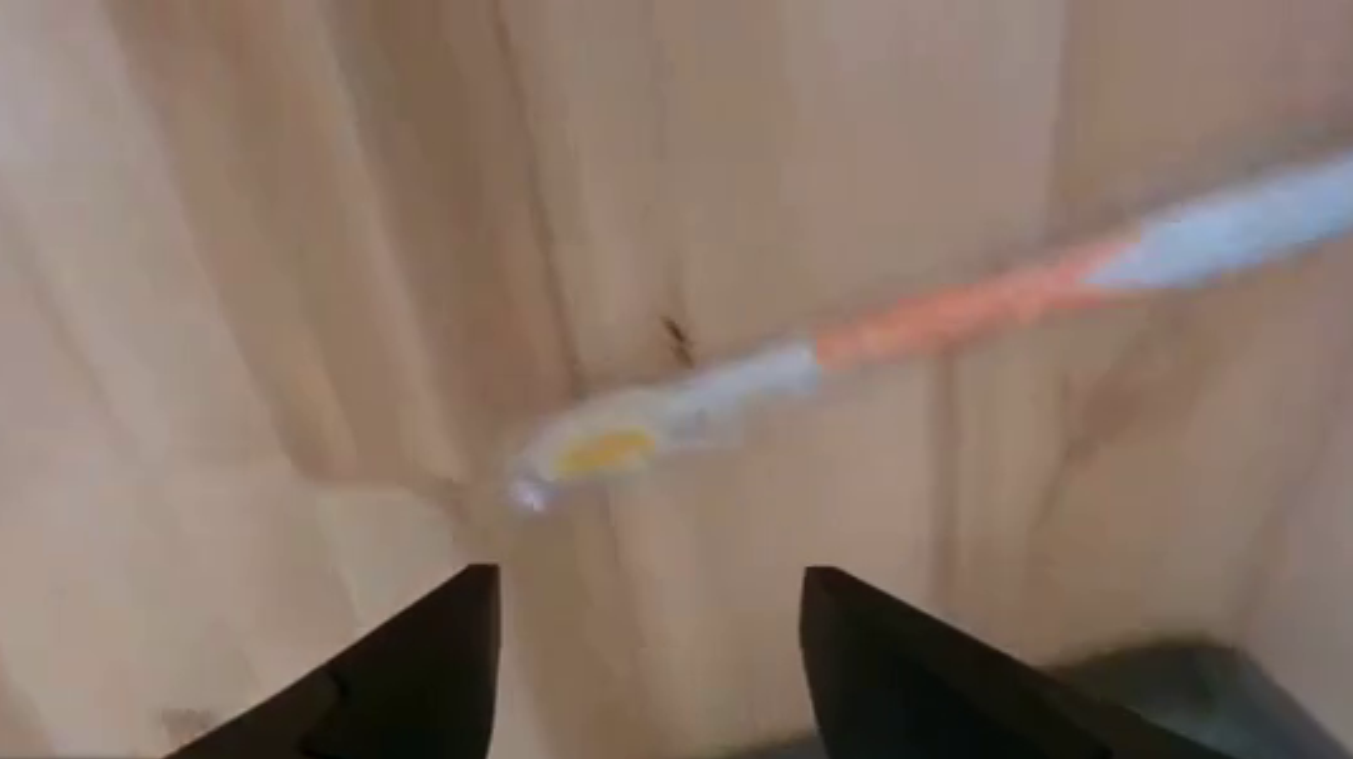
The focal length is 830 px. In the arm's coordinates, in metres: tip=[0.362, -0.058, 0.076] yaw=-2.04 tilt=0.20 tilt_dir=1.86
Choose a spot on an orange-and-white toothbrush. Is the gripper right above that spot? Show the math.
Orange-and-white toothbrush: pixel (1207, 239)
Spot straight below the gripper: (678, 360)
Gap right in the image ≈ 0.096 m
Gap up in the image ≈ 0.033 m
Image right, in the arm's axes = (cos(yaw), sin(yaw)) = (cos(-2.04), sin(-2.04)) = (-0.452, -0.892)
Image up, in the arm's axes = (-sin(yaw), cos(yaw)) = (0.892, -0.452)
Move = gap right × image right + gap up × image up = 0.096 × (-0.452, -0.892) + 0.033 × (0.892, -0.452) = (-0.014, -0.101) m
New position = tip + move = (0.362, -0.058) + (-0.014, -0.101) = (0.348, -0.159) m
Distance to move = √((-0.014)² + (-0.101)²) = 0.102 m
Lined up (within 0.02 m)? 0.102 ≥ 0.02, so no
